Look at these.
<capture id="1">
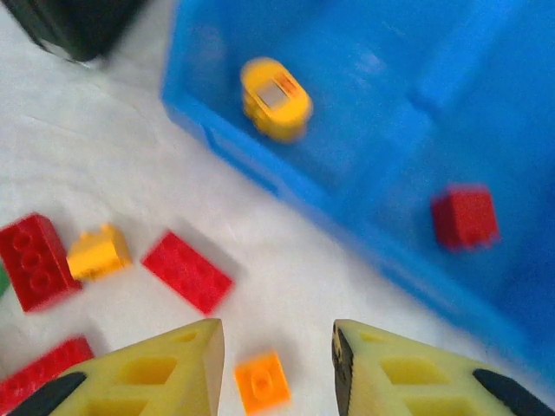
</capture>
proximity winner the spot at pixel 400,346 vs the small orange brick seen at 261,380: the spot at pixel 400,346
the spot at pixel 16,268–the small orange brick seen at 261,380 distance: 185 mm
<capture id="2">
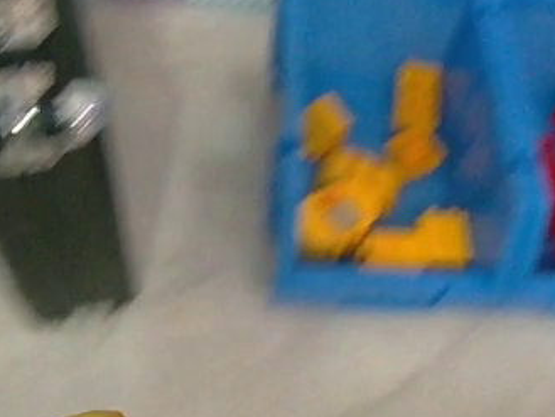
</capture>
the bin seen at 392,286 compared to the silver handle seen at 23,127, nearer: the silver handle
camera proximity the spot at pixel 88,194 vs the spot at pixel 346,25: the spot at pixel 88,194
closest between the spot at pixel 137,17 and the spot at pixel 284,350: the spot at pixel 284,350
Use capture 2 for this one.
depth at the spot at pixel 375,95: 555 mm
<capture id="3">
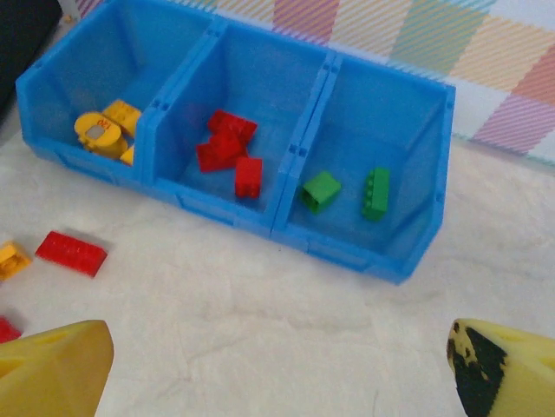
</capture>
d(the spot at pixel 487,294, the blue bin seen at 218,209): 337 mm
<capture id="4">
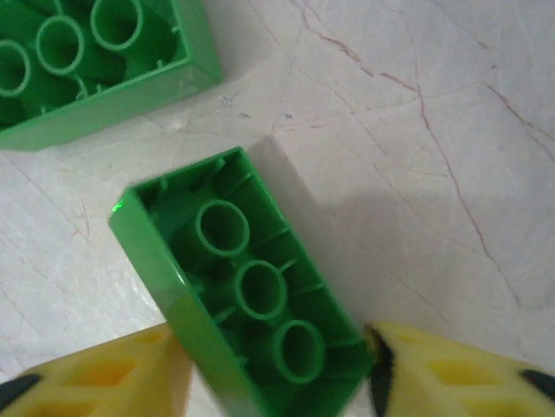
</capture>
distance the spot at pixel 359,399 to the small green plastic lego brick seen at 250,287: 49 mm
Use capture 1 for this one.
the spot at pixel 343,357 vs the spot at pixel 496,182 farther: the spot at pixel 496,182
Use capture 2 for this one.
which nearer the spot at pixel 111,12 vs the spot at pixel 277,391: the spot at pixel 277,391
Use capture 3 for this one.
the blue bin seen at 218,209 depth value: 375 mm
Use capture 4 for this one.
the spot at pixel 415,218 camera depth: 88 mm
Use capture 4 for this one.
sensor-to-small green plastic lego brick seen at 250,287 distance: 80 mm
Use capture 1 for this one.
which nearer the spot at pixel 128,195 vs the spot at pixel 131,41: the spot at pixel 128,195
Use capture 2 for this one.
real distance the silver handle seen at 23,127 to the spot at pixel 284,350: 243 mm
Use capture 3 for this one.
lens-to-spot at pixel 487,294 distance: 408 mm
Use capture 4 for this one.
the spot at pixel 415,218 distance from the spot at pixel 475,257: 18 mm
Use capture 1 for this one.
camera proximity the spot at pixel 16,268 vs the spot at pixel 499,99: the spot at pixel 16,268
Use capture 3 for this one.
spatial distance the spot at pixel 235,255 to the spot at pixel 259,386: 141 mm
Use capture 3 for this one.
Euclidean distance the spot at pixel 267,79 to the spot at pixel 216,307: 313 mm
